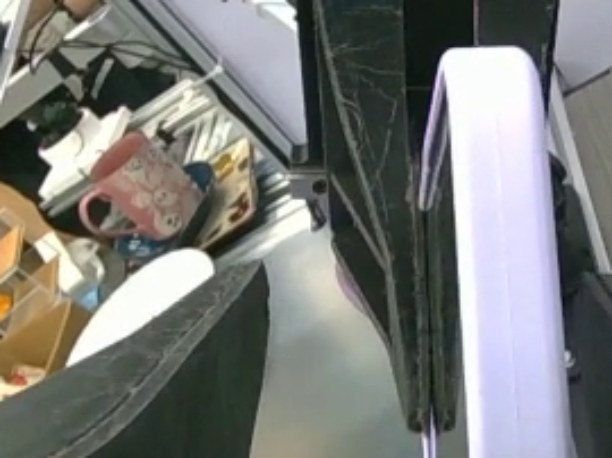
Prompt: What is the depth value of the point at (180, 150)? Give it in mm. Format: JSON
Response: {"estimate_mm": 1427}

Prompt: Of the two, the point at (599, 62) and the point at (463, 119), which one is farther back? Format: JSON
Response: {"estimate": "point at (599, 62)"}

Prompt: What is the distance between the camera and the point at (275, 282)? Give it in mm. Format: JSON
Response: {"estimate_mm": 972}

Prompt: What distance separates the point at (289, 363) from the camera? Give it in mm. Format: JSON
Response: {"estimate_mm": 858}

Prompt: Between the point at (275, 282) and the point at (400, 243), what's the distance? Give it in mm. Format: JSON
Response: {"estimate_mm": 758}

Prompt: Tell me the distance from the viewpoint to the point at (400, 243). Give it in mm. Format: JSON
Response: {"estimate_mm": 217}

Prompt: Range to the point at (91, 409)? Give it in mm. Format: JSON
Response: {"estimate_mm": 87}

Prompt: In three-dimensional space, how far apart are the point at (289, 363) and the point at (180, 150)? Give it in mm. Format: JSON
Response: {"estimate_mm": 647}

